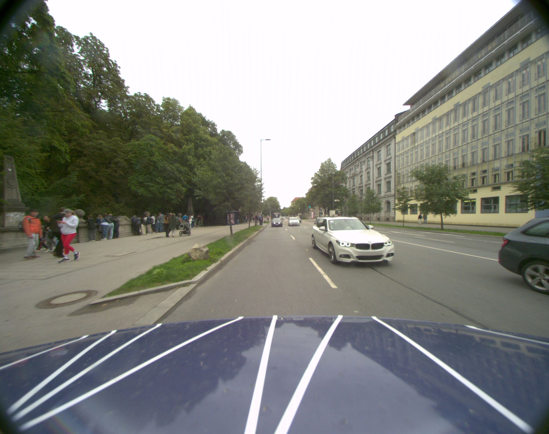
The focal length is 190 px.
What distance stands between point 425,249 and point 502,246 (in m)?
5.02

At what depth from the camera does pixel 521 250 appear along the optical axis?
3728mm

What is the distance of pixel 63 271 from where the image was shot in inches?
224

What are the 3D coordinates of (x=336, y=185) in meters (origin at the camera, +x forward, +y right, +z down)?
(60.25, 19.15, -10.65)

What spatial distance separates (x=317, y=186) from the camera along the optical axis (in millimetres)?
60692

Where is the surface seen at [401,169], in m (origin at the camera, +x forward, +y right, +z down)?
(39.05, 25.55, -10.09)

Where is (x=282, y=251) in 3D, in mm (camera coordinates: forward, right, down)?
(9396, 344, 1548)

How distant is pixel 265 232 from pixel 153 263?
13623 mm

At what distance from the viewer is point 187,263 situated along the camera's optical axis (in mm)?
5964

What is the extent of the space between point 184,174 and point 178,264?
19115 mm

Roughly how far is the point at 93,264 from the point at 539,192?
22899mm

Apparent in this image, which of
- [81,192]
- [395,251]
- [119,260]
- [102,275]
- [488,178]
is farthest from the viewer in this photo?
[488,178]

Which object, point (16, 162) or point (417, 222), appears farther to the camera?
point (417, 222)

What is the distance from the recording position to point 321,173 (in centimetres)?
5774

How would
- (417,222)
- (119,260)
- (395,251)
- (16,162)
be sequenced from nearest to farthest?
(119,260)
(395,251)
(16,162)
(417,222)

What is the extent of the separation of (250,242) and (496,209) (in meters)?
29.1

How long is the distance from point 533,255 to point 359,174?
60560 mm

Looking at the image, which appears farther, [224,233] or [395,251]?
[224,233]

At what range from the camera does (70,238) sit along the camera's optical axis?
20.5ft

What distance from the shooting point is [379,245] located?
9852 mm

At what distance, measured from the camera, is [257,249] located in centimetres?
1007

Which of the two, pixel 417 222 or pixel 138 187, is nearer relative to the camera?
pixel 138 187

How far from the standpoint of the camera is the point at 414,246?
922 cm
